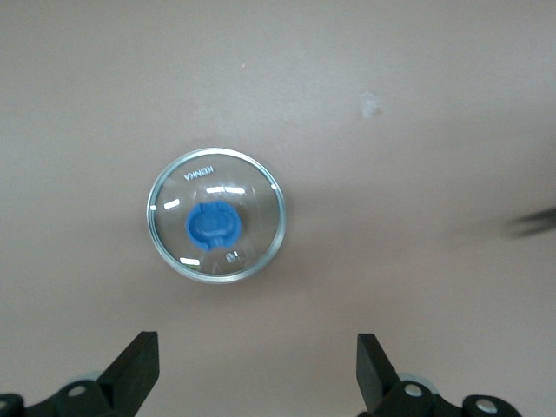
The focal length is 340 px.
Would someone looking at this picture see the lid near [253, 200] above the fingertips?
Yes.
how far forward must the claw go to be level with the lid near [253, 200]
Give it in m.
0.266 metres.
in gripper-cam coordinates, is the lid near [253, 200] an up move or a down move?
Up.
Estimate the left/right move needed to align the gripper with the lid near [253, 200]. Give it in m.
Left by 0.025 metres.
